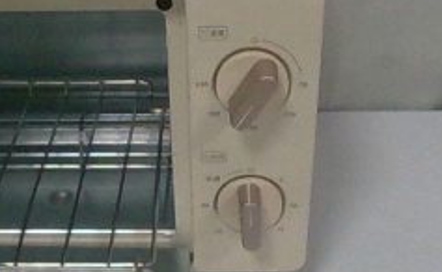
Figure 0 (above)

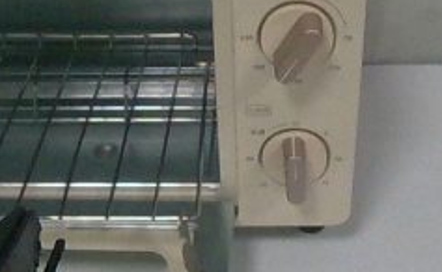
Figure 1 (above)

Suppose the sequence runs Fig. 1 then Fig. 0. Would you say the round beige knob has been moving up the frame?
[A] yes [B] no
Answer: B
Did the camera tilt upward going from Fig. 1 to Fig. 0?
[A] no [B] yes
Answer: B
